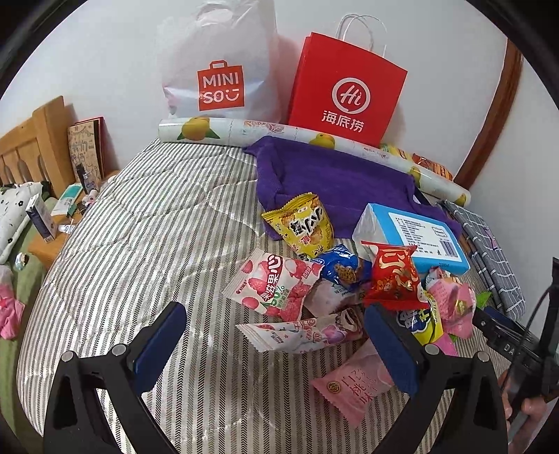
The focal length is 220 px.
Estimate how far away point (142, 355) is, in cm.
6.1
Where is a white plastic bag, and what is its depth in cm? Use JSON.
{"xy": [233, 81], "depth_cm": 31.1}
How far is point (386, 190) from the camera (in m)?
0.392
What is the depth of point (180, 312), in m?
0.098
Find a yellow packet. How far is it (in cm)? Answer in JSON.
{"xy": [303, 224], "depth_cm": 20.2}
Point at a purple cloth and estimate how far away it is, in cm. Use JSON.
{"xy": [346, 182], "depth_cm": 37.0}
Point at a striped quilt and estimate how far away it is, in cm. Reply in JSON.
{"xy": [171, 227], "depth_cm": 22.3}
